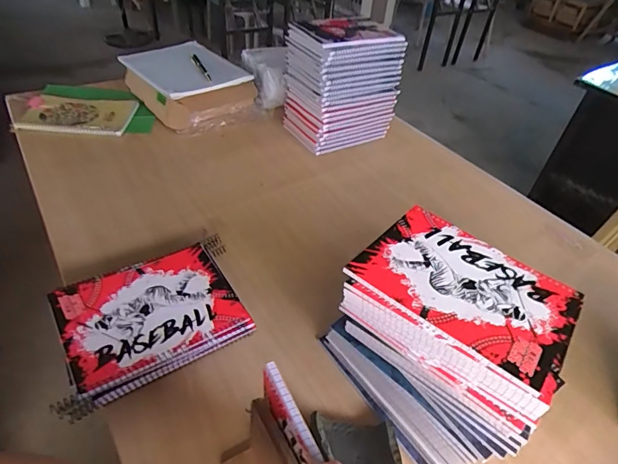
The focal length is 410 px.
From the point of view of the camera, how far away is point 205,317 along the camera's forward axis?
50.9 centimetres

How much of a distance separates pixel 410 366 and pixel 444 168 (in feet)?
1.901

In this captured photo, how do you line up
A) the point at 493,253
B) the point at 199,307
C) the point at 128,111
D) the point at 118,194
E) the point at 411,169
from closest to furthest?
the point at 493,253
the point at 199,307
the point at 118,194
the point at 411,169
the point at 128,111

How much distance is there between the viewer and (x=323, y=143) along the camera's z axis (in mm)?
918

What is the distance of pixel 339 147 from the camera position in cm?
94.5

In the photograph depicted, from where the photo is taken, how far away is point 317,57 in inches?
31.84

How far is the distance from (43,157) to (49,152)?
3.1cm

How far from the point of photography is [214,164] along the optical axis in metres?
0.834

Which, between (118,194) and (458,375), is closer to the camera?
(458,375)

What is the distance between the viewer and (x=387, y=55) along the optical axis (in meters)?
0.873

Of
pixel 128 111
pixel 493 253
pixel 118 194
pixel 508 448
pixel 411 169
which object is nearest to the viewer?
pixel 508 448

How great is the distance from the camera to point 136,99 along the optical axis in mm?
1073

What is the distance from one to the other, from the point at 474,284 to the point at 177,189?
566mm

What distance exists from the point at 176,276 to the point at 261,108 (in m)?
0.658

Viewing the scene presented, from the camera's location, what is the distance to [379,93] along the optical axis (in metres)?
0.925

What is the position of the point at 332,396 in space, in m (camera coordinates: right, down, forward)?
(0.029, 0.198, 0.490)

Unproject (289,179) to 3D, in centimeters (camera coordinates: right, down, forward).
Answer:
(-4.1, -11.0, 85.1)

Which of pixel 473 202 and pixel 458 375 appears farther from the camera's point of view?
pixel 473 202

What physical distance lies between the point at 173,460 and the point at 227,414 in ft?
0.232

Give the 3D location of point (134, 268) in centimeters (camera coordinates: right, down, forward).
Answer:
(-24.1, 5.0, 56.2)

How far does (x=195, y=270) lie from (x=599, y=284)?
2.205 ft

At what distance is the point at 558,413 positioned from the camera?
19.48 inches

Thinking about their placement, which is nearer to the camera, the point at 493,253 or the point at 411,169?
the point at 493,253
